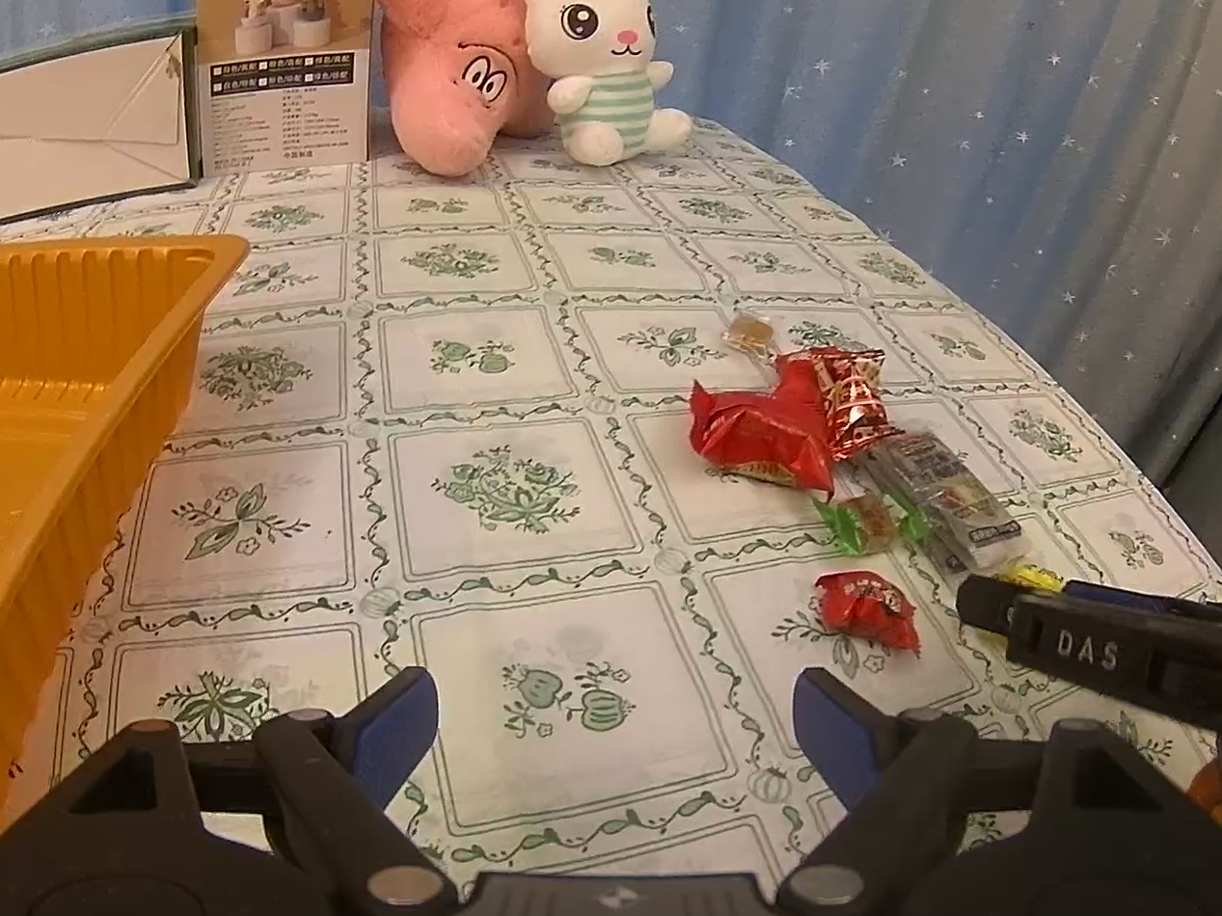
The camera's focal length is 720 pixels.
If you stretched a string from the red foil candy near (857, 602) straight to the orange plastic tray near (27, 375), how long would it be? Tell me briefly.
15.1 in or so.
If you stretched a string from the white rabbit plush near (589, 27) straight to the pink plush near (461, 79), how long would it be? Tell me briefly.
4.1 in or so.
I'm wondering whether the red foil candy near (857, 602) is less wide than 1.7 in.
Yes
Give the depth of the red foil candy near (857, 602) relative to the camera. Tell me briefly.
Depth: 9.3 in.
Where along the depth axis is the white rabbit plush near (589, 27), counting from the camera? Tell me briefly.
17.7 in, roughly.
